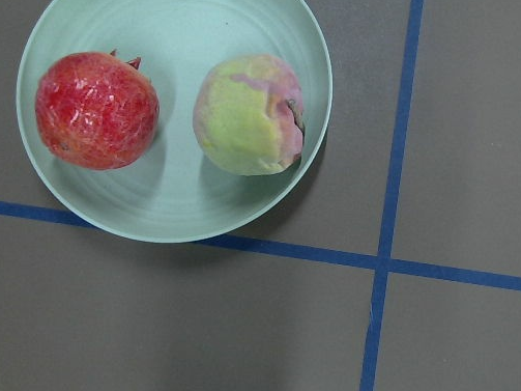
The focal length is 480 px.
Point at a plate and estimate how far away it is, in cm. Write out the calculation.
Position in the image: (186, 17)
Edge pixels: (17, 101), (330, 101)
Apparent size = 330 - 17 = 313 px
Physical size ≈ 22.6 cm
Depth = focal length · physical size / apparent size = 480 · 22.6 / 313 = 34.7 cm
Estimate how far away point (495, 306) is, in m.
0.359
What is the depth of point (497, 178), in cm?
37.1
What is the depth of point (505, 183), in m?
0.371
